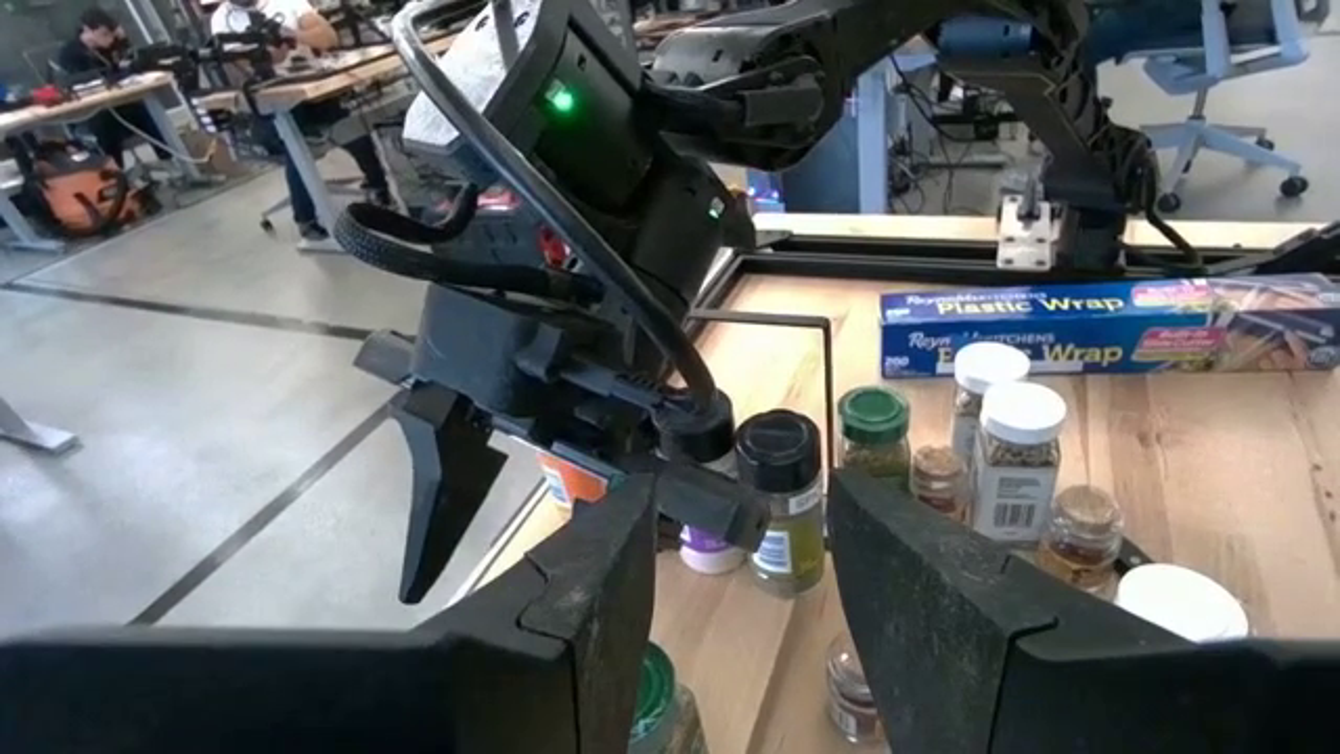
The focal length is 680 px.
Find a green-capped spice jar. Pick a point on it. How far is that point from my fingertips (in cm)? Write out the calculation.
Where the fingertips would meet: pixel (737, 501), depth ≈ 11.0 cm
Green-capped spice jar: pixel (872, 407), depth ≈ 41.9 cm
Forward = object depth - fingertip depth = 41.9 - 11.0 = 30.9 cm
Right of the fingertips ≈ 11.2 cm
Down from the fingertips ≈ -0.4 cm
Total distance = √(forward² + right² + down²) = √(30.9² + 11.2² + (-0.4)²) = 32.9 cm
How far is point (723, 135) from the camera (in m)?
0.26
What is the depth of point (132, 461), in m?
2.25
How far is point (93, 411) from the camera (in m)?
2.56
